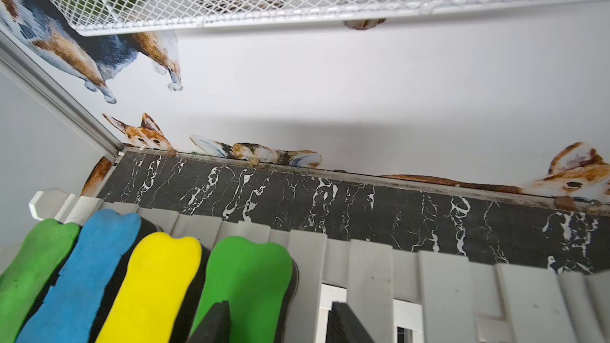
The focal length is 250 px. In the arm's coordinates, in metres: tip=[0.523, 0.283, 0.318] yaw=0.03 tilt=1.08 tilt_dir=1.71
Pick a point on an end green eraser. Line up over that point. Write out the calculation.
End green eraser: pixel (245, 286)
Going straight down, the gripper lands at: (282, 315)
Offset right in the picture: about -0.016 m
Offset up in the picture: about 0.010 m
Picture right, in the arm's axes = (cos(yaw), sin(yaw)) = (cos(0.03), sin(0.03)) = (1.000, 0.030)
Picture up, in the arm's axes = (-sin(yaw), cos(yaw)) = (-0.030, 1.000)
Move = offset right * picture right + offset up * picture up = -0.016 * (1.000, 0.030) + 0.010 * (-0.030, 1.000) = (-0.016, 0.010) m
Goal = tip + move = (0.523, 0.283) + (-0.016, 0.010) = (0.507, 0.293) m
Distance to move = sqrt((-0.016)^2 + 0.010^2) = 0.019 m
Already lined up (within 0.02 m)? 0.019 < 0.02, so yes
